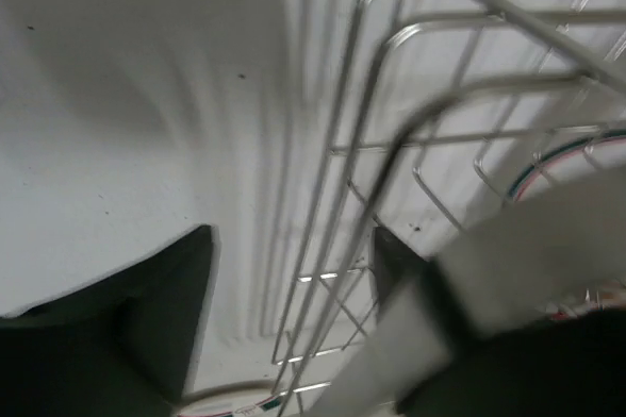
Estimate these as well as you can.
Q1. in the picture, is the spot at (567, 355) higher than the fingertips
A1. No.

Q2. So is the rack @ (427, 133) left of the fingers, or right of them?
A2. The rack @ (427, 133)? right.

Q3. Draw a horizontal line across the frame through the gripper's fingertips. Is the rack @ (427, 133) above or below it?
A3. The rack @ (427, 133) appears above the gripper's fingertips in the frame.

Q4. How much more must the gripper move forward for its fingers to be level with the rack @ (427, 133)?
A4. Approximately 2.7 in.

